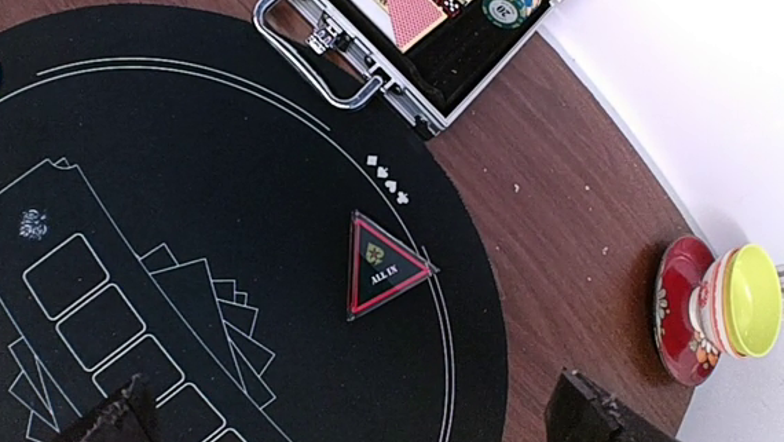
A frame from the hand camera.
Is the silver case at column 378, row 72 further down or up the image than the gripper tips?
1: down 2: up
2
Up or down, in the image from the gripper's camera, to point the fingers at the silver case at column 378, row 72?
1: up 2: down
1
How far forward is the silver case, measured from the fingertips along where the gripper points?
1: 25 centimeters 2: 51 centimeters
1
